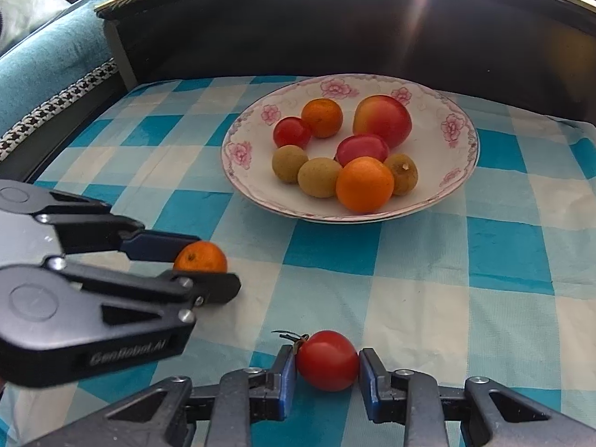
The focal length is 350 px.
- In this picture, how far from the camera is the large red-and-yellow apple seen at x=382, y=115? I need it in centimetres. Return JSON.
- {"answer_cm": 20.7}
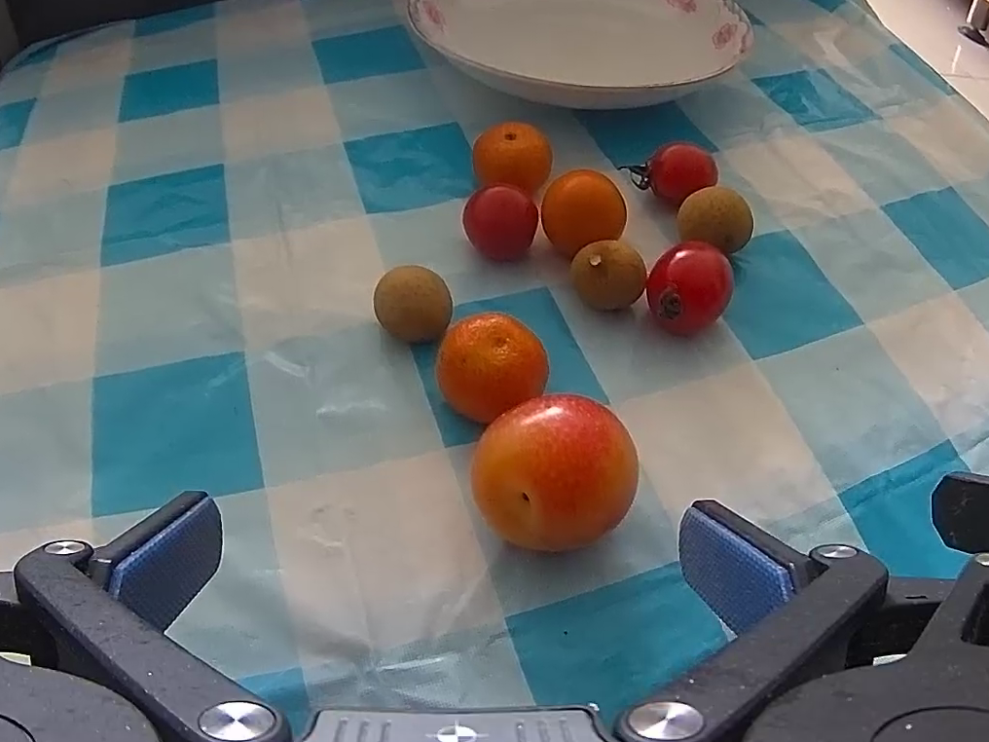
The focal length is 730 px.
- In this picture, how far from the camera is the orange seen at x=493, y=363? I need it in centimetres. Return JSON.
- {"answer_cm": 20.1}
